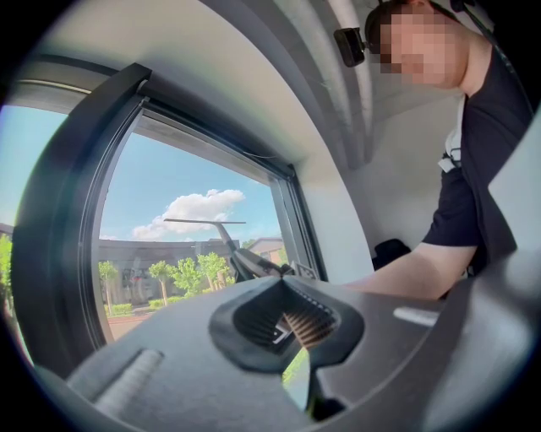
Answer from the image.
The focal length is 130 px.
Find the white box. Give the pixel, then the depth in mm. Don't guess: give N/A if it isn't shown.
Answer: N/A
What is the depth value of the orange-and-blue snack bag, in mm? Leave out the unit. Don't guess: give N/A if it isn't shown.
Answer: N/A
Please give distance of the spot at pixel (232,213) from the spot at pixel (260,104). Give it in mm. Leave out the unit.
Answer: 453
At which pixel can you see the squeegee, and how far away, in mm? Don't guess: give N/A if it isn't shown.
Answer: (206,222), 432 mm
